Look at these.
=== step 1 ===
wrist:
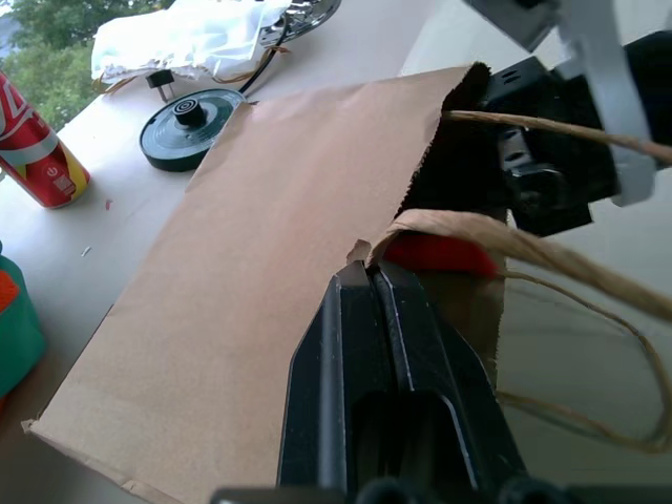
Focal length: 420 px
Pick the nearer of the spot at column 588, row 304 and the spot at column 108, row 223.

It looks like the spot at column 588, row 304 is nearer.

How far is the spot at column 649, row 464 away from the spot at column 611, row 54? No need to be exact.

Around 175 millimetres, point to point.

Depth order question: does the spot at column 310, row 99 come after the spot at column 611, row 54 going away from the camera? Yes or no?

yes

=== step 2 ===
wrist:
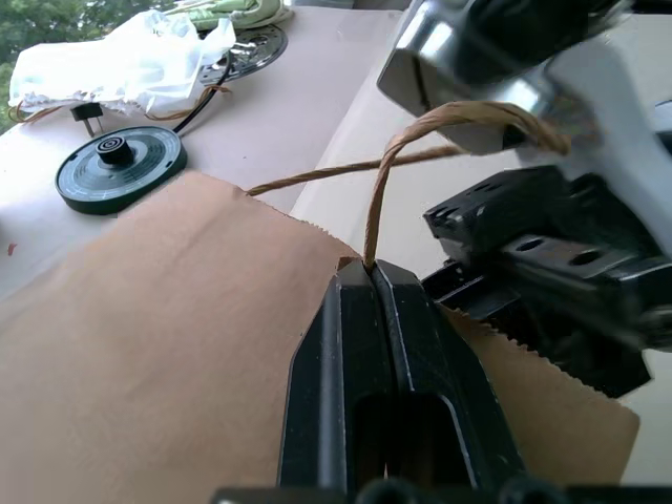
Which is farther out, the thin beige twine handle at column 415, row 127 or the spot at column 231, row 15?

The spot at column 231, row 15 is deeper.

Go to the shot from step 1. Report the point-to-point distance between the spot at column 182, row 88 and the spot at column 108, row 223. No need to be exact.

Roughly 196 millimetres in a straight line.

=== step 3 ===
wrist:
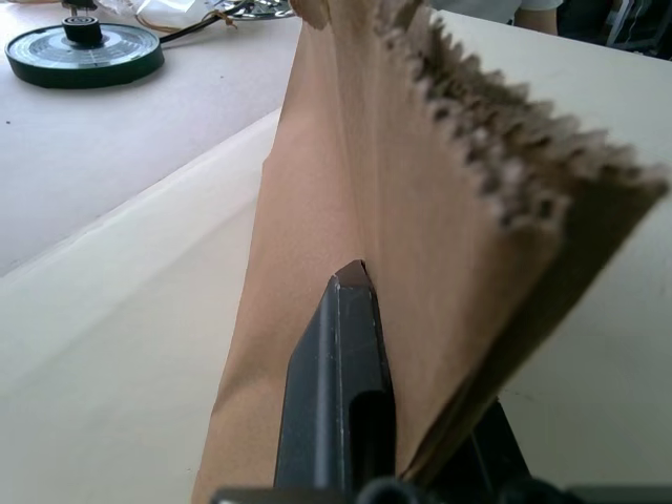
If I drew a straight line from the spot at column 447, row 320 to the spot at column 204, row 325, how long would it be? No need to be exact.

About 117 millimetres apart.

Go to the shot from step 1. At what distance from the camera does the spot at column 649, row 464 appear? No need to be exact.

182 millimetres from the camera.

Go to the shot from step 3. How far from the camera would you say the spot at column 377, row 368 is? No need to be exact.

It's roughly 68 millimetres from the lens.

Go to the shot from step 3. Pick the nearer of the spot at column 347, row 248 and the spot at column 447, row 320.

It's the spot at column 447, row 320.

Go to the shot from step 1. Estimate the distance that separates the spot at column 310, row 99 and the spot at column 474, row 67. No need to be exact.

Roughly 92 millimetres.

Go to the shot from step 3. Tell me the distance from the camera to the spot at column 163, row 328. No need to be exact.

The camera is 157 millimetres from the spot at column 163, row 328.

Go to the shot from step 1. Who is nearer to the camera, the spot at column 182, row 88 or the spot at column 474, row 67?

The nearer one is the spot at column 474, row 67.

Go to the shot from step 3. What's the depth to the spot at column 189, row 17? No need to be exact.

Around 401 millimetres.

